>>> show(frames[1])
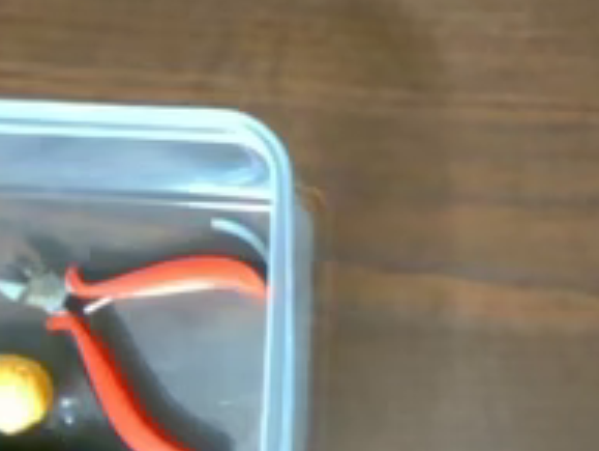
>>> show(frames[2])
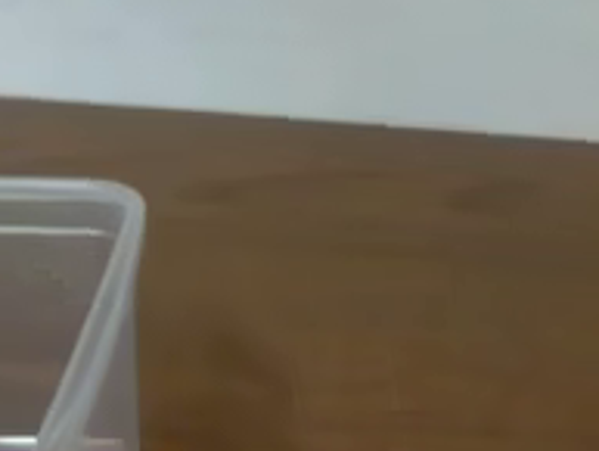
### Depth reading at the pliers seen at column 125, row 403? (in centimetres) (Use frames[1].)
Approximately 36.9 cm

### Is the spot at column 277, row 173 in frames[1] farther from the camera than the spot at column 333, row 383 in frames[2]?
No

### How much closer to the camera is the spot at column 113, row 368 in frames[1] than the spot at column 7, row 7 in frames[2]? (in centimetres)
26.1 cm

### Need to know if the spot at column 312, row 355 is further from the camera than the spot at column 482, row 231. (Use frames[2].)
No

